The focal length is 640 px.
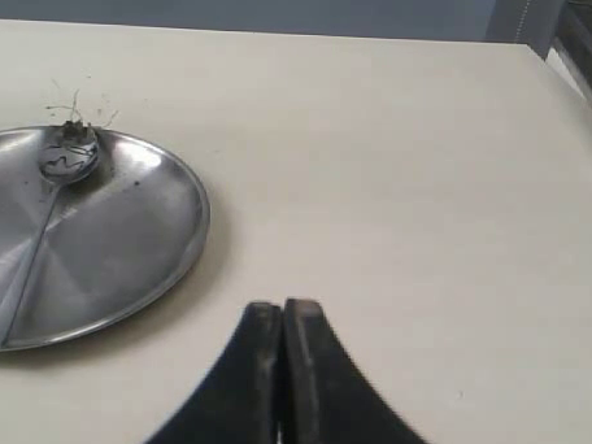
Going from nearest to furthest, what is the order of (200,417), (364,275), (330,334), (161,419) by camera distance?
(200,417)
(330,334)
(161,419)
(364,275)

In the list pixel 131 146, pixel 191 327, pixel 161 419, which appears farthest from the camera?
pixel 131 146

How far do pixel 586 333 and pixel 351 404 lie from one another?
33.8cm

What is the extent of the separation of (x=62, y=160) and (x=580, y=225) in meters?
0.359

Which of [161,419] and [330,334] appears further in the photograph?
[161,419]

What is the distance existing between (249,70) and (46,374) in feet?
1.176

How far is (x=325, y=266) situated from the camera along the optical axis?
398 mm

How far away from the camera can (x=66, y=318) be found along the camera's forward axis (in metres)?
0.341

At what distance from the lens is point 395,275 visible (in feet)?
1.305

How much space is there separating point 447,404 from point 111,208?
9.22 inches

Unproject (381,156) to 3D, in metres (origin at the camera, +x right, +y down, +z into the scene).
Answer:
(0.067, -0.052, 0.501)

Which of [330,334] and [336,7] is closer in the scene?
[330,334]

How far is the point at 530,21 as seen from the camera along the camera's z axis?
111.2cm

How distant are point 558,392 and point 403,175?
19.4cm

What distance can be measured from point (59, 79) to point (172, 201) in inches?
8.22

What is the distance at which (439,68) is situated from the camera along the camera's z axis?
638 mm

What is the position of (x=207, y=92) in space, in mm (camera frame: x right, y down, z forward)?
(-78, -113, 554)

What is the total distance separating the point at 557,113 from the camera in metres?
0.584

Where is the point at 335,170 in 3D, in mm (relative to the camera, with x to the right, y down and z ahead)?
(30, -39, 479)

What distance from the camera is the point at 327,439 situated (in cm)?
7.4

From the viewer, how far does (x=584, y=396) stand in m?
0.343

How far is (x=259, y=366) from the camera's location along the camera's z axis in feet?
0.302

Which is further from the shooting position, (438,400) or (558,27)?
(558,27)
